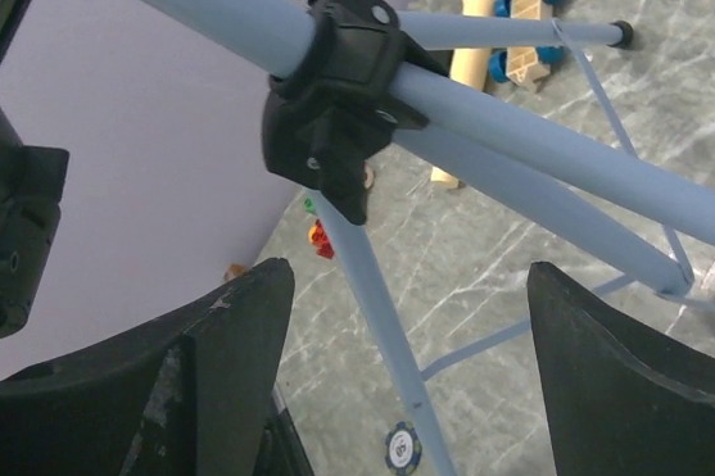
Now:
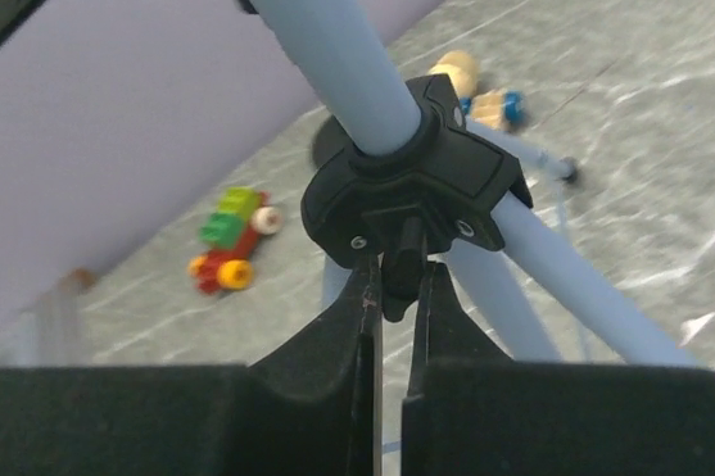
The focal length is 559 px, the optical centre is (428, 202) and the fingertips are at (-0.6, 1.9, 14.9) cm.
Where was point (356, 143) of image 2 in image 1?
[272, 72]
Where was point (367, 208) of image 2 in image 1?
[298, 127]
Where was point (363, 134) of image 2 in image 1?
[274, 59]
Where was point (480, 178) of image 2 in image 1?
[369, 63]
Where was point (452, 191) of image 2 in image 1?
[347, 84]
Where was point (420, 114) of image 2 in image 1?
[314, 24]
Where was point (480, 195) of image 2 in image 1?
[372, 79]
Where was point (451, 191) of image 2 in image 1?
[346, 85]
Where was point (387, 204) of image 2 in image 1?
[310, 117]
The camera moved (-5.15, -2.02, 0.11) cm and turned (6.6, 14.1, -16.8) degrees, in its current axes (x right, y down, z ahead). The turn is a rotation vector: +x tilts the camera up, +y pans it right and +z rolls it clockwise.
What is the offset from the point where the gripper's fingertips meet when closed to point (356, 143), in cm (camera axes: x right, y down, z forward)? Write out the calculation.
Match in image 1: (272, 72)
Lens distortion: small
Without the rotation = (272, 72) rotated by (-6.6, -14.1, 16.8) degrees = (158, 66)
Disparity in x = 158 - 356 = -198 px
Pixels from centre = 158 - 428 = -270 px
Depth = (focal length * move right - pixels from centre * move ahead) / disparity = (559 * (-5.15) - (-270) * 0.11) / (-198) = (-2878.85 - (-29.7)) / (-198) = -2849.15 / (-198) = 14.4 cm
Right of the camera = (x - centre x) * depth / focal length = (356 - 428) * 14.4 / 559 = -1.9 cm
Down from the camera = (y - centre y) * depth / focal length = (143 - 202) * 14.4 / 559 = -1.5 cm
From the fingertips = (right, down, depth) - fingertips = (-1.9, -1.5, 14.4) - (-0.6, 1.9, 14.9) = (-1.3, -3.4, -0.5) cm
Between the fingers? no
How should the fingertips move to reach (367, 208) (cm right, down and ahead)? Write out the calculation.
Match in image 1: (298, 127)
Lens distortion: small
Without the rotation = (298, 127) rotated by (-6.6, -14.1, 16.8) degrees = (167, 130)
Disparity in x = 167 - 367 = -200 px
Pixels from centre = 167 - 428 = -261 px
Depth = (focal length * move right - pixels from centre * move ahead) / disparity = (559 * (-5.15) - (-261) * 0.11) / (-200) = (-2878.85 - (-28.71)) / (-200) = -2850.14 / (-200) = 14.3 cm
Right of the camera = (x - centre x) * depth / focal length = (367 - 428) * 14.3 / 559 = -1.6 cm
Down from the camera = (y - centre y) * depth / focal length = (208 - 202) * 14.3 / 559 = 0.2 cm
From the fingertips = (right, down, depth) - fingertips = (-1.6, 0.2, 14.3) - (-0.6, 1.9, 14.9) = (-1.0, -1.7, -0.6) cm
Between the fingers? maybe
